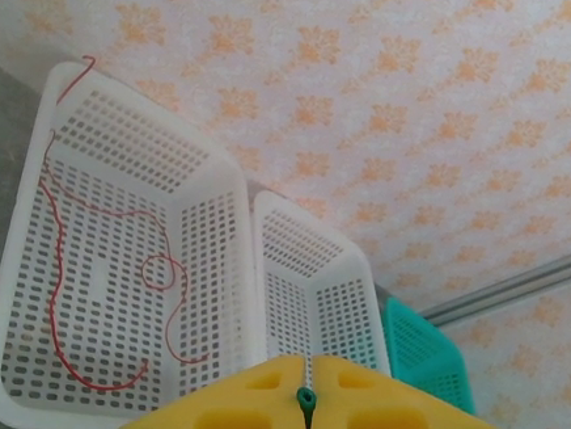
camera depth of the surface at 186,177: 0.668 m.
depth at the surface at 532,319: 0.915 m.
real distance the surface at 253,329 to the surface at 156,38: 0.330 m.
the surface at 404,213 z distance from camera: 0.797 m.
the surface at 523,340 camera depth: 0.910 m.
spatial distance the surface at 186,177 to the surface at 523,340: 0.660 m.
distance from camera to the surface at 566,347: 0.855 m.
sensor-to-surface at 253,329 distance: 0.554 m.
